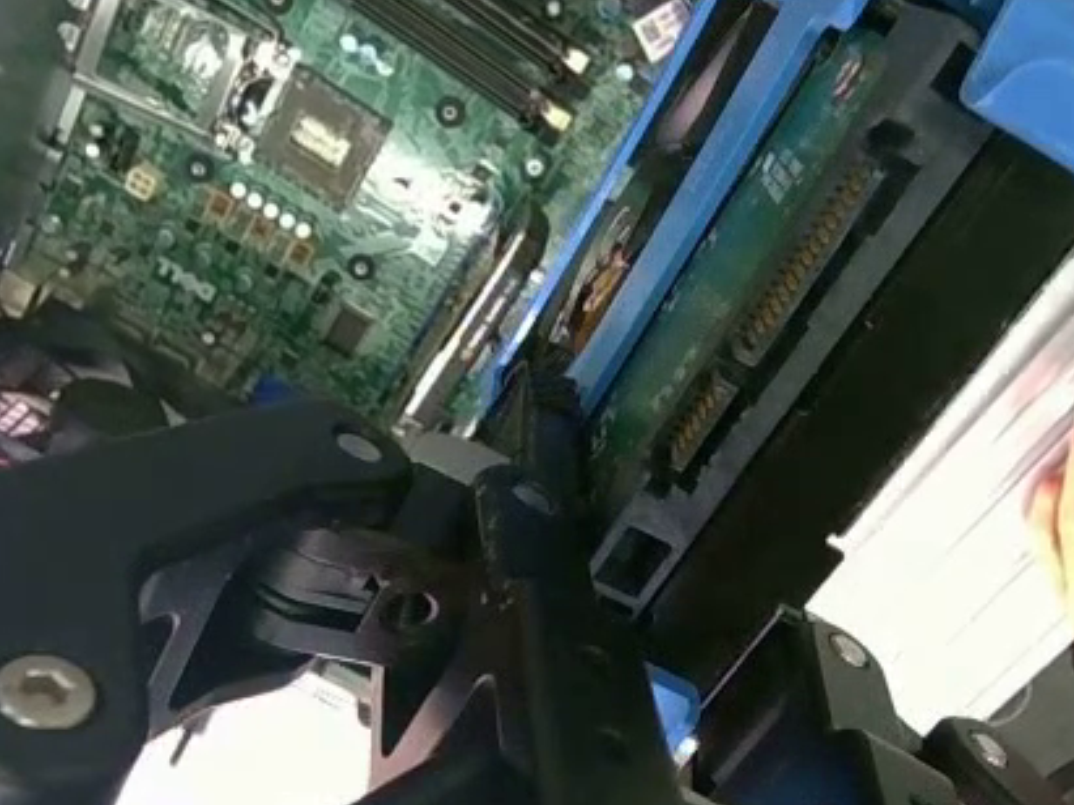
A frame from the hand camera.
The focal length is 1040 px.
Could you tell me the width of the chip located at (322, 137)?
1.6 inches
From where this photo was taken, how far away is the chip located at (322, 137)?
16.1 inches
